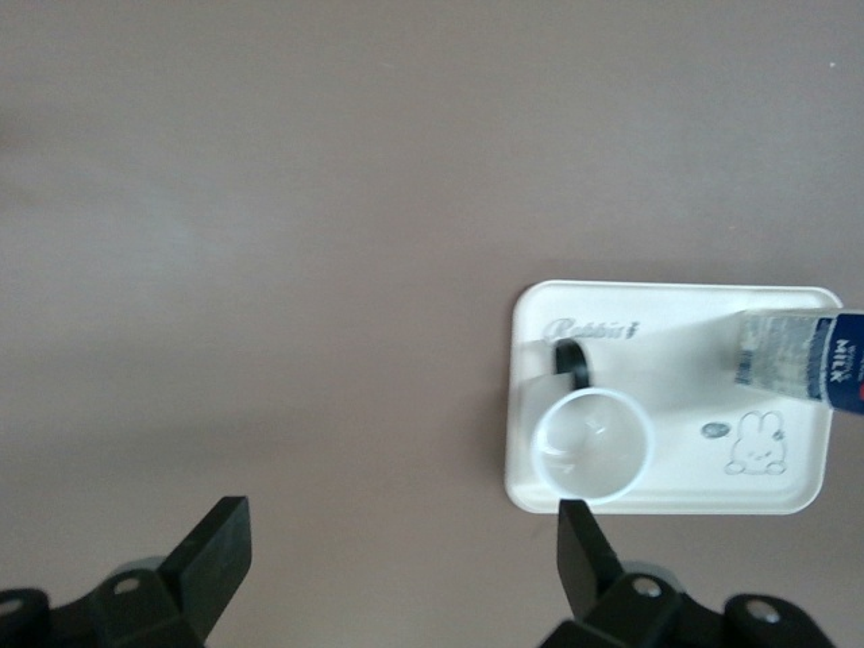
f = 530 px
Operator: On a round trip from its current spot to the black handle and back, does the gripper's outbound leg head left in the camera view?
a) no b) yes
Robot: a
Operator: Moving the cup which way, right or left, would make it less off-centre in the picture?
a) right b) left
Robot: b
